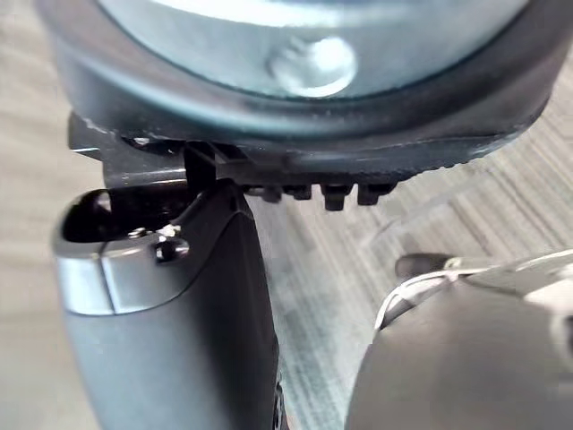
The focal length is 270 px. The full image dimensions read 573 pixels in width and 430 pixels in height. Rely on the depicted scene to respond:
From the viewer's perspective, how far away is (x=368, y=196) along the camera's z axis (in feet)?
0.337

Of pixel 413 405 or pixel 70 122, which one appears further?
pixel 413 405

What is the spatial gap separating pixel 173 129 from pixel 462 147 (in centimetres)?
6.4

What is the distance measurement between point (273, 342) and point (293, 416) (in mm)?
630

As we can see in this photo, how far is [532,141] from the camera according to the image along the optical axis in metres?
0.520

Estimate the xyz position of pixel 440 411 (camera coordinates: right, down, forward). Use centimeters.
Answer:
(4.2, 5.5, 7.7)

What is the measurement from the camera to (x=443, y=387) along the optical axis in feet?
0.274

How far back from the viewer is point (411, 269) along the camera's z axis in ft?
1.818

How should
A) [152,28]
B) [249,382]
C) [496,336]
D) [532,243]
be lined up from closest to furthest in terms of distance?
[152,28]
[249,382]
[496,336]
[532,243]

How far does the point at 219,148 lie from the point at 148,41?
0.083 feet

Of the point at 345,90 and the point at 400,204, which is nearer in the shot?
the point at 345,90

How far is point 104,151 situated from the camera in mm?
54

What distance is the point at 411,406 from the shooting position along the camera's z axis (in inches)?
3.32

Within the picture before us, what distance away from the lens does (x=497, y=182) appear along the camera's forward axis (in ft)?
1.731

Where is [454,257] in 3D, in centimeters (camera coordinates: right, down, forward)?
(32.0, 7.5, 53.5)

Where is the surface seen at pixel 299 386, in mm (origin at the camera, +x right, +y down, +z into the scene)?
(16, 361, 586)

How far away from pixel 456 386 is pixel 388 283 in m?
0.511

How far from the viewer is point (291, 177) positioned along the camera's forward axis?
0.267 ft

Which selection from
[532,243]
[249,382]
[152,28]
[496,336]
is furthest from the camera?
[532,243]

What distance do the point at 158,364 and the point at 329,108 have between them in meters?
0.056

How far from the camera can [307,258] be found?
2.005 feet

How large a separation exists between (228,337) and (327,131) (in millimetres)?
47

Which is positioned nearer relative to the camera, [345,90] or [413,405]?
[345,90]
